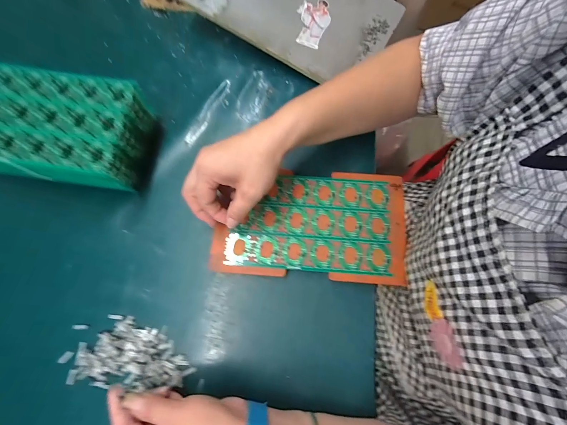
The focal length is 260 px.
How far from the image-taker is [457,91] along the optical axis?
0.25 metres

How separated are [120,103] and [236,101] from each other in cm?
15.6

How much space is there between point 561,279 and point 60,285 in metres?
0.49

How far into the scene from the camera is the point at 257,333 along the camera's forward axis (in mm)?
316

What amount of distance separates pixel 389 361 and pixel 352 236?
7.16 inches

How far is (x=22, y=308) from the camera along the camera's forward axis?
34.3cm

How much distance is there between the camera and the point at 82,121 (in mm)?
301

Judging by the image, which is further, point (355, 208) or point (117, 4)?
point (117, 4)

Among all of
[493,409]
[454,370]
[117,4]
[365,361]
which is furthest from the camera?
[117,4]

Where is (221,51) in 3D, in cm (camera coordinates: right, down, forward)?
(-9.9, -25.7, 42.0)

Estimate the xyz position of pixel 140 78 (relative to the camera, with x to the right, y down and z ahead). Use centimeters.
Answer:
(-22.1, -20.8, 40.9)

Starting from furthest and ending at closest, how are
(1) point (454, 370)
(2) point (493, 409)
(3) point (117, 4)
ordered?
(3) point (117, 4), (1) point (454, 370), (2) point (493, 409)

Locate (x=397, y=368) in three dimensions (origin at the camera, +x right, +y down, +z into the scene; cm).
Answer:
(14.8, 20.3, 34.4)

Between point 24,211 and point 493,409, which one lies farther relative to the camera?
point 24,211

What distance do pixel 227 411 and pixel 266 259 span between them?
15.1cm

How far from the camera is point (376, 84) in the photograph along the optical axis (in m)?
0.30

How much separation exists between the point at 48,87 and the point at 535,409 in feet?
1.75

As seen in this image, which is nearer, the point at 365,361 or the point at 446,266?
the point at 446,266

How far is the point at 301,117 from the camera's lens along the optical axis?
256mm

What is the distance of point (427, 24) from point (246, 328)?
169.5cm

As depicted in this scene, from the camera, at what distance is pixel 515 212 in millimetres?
172

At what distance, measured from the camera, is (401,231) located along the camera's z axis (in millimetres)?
330

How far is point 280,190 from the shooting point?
1.132ft
